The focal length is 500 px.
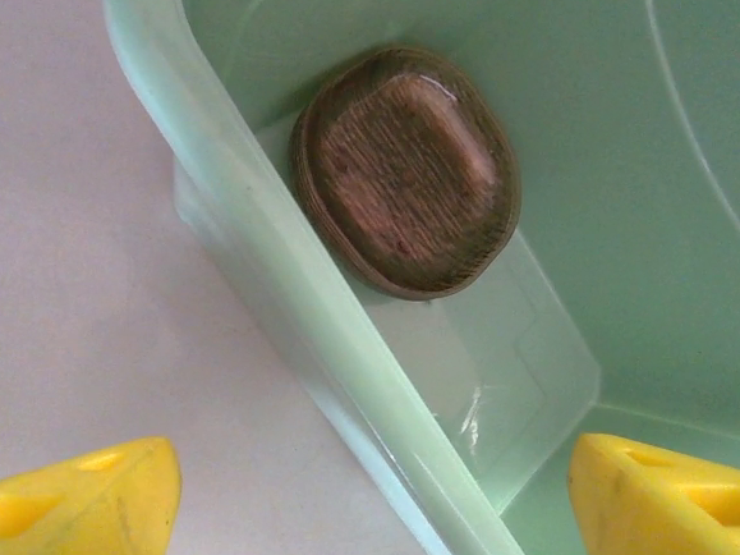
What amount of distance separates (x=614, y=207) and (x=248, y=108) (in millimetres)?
231

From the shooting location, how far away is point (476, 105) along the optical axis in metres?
0.327

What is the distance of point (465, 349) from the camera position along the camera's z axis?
0.356 meters

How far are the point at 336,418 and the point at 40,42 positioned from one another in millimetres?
260

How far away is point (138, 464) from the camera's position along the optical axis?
8.0cm

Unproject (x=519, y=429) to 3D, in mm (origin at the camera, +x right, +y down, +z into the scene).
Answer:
(110, 111, 370)

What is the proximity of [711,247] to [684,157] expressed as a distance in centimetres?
5.7

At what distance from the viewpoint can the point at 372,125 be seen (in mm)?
297

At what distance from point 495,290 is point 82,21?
0.308 metres

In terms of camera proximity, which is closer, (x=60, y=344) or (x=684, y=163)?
(x=60, y=344)

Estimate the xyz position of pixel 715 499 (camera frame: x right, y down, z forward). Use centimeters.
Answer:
(4.9, 3.1, 7.1)

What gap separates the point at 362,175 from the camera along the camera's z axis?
11.48 inches

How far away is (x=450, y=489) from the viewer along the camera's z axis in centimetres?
11.4

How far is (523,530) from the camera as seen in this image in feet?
1.152

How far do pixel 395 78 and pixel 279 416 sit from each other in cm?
21.2

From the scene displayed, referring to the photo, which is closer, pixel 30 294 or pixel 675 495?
pixel 675 495

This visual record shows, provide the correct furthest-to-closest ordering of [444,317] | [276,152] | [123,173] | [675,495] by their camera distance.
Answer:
1. [444,317]
2. [276,152]
3. [123,173]
4. [675,495]

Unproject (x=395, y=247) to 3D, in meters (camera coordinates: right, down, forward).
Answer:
(0.015, -0.018, 0.296)

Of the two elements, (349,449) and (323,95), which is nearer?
(323,95)

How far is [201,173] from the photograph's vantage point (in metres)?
0.103

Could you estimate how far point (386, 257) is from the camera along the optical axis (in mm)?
292

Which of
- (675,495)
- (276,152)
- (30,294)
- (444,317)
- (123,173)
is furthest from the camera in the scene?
(444,317)

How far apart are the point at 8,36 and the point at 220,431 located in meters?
0.235
